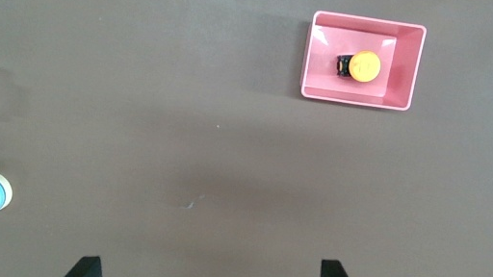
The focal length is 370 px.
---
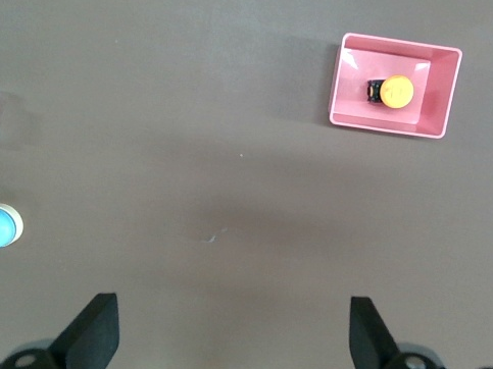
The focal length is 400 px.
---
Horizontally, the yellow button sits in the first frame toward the right.
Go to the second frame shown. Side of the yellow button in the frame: right.
